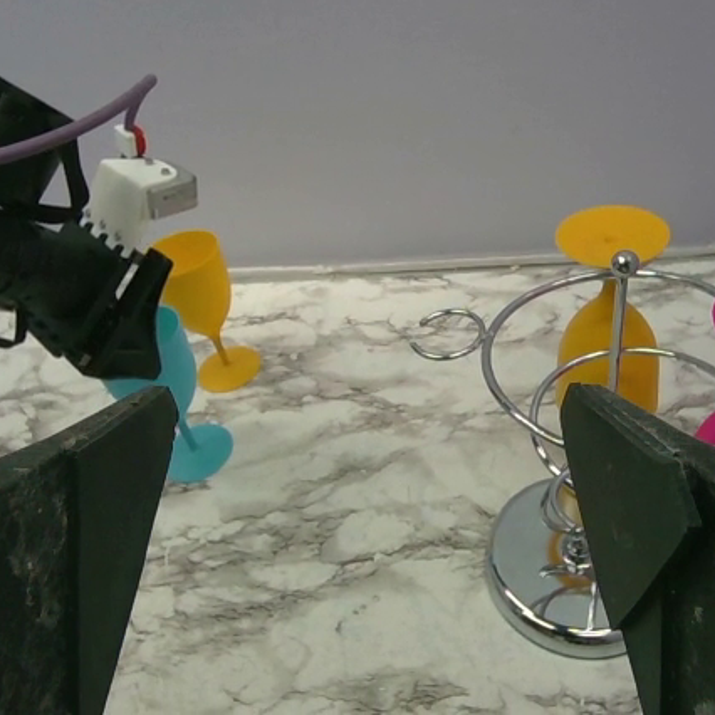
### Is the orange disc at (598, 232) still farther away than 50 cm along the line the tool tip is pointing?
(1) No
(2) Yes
1

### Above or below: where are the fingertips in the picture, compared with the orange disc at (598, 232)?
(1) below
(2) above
1

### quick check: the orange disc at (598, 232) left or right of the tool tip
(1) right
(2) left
1

